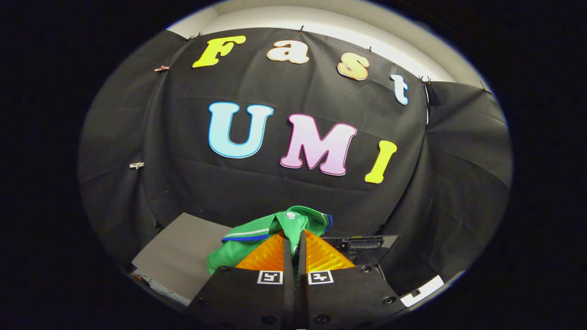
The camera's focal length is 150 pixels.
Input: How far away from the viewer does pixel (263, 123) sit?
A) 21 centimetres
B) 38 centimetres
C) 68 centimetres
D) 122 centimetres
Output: C) 68 centimetres
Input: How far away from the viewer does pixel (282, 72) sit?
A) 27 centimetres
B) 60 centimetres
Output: B) 60 centimetres
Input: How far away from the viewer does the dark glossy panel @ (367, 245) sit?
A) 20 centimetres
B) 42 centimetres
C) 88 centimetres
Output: B) 42 centimetres
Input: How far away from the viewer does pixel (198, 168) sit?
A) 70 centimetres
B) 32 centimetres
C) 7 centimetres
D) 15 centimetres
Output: A) 70 centimetres
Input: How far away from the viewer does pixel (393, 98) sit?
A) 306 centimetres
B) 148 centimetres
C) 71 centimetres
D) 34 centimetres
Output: C) 71 centimetres
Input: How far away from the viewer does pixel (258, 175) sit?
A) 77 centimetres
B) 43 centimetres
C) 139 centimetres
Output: A) 77 centimetres
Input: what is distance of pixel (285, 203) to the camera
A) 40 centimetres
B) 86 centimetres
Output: B) 86 centimetres
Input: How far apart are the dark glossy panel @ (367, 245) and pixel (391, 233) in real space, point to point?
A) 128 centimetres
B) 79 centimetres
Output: B) 79 centimetres
